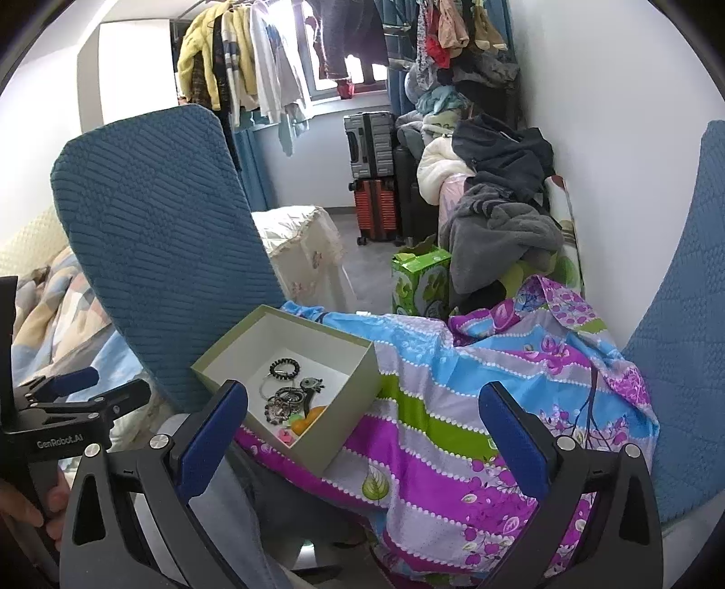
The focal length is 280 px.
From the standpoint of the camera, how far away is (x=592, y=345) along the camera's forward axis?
1.317 feet

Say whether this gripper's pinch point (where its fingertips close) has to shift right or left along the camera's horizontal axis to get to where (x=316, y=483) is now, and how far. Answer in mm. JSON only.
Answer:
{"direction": "left", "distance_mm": 60}

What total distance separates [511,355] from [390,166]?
134.8 cm

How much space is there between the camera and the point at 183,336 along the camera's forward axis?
383 mm

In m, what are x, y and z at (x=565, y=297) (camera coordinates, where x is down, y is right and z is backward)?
(-0.012, 0.512, -0.555)

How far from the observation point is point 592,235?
1.940 feet

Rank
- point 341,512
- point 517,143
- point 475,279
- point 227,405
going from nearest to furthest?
point 227,405
point 341,512
point 475,279
point 517,143

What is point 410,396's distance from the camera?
0.399m

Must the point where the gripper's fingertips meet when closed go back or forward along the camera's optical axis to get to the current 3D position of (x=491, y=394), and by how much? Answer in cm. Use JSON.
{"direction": "back", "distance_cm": 3.3}

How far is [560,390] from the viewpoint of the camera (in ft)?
1.177

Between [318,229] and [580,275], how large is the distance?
85.0cm

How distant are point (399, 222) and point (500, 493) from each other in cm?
159.4

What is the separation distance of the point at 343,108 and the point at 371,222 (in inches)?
38.63

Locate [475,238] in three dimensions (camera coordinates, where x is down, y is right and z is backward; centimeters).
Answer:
(-17.3, 31.4, -70.1)

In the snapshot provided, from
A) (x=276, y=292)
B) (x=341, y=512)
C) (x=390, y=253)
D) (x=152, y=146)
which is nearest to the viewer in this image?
(x=152, y=146)

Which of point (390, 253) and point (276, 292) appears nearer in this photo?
point (276, 292)

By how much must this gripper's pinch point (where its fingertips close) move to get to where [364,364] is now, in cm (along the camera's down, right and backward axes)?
(4.4, 0.4, -22.3)

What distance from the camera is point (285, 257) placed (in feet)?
2.282

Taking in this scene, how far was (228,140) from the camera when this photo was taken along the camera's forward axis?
4.603 feet

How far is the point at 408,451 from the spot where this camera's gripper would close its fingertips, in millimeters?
258

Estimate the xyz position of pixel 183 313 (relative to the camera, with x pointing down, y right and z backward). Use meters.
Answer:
(0.018, -0.285, -0.385)

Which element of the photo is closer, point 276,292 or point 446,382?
point 446,382

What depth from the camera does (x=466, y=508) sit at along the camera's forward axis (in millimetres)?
254

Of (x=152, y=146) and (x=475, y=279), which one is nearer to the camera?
(x=152, y=146)

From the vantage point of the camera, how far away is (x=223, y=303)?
467mm

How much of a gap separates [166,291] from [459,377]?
0.486m

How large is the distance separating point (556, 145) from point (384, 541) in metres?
1.277
